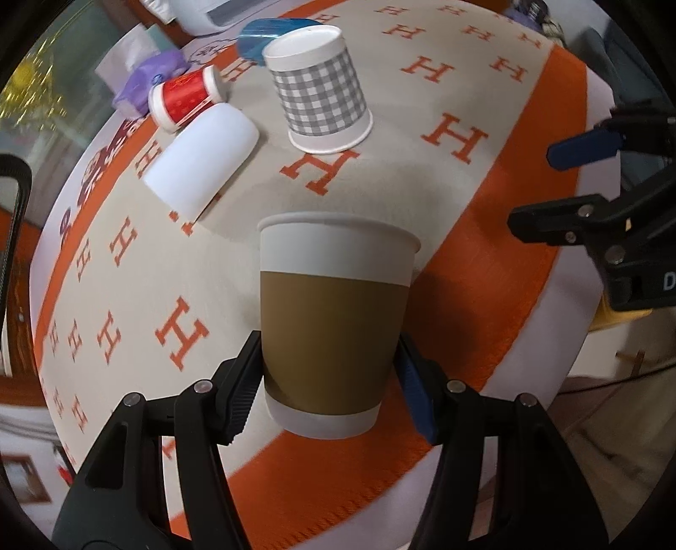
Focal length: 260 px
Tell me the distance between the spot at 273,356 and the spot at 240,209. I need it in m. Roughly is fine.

0.14

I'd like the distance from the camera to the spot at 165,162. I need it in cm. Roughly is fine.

16

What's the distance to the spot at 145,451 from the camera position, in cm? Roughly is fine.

5

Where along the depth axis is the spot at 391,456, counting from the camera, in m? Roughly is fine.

0.13

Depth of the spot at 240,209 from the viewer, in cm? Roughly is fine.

20

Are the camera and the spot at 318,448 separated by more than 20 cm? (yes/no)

No

